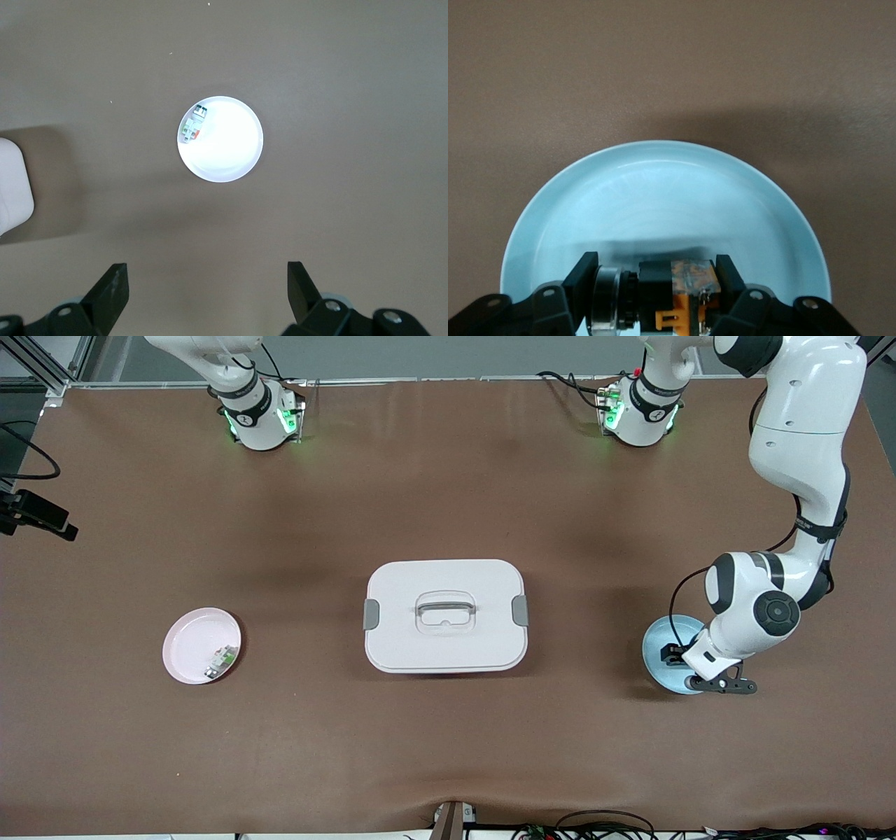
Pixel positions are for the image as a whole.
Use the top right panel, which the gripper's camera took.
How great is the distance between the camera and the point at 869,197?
0.513 ft

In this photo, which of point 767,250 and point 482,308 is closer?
point 482,308

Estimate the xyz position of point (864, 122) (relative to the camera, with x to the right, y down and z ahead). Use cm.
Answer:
(10.7, -2.7, 15.2)

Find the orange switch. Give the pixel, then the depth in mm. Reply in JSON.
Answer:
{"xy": [683, 291], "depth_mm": 128}

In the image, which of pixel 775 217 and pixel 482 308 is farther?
pixel 775 217

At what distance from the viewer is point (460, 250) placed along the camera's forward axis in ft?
0.566

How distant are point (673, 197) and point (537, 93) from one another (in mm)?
101

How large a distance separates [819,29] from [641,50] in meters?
0.099

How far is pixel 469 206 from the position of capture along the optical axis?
0.169m

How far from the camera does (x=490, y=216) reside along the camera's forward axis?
6.65 inches

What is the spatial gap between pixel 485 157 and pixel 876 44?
0.235 meters

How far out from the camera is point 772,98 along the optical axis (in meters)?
0.153

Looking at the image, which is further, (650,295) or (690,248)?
(690,248)

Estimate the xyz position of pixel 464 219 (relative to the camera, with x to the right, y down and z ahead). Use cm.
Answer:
(-13.3, 3.1, 17.0)

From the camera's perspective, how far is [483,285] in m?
0.174

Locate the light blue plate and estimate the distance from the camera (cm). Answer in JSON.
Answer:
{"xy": [658, 189], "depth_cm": 15.4}

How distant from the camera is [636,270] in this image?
16.3 cm

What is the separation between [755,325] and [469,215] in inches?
6.97

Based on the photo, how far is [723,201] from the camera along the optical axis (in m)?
0.153
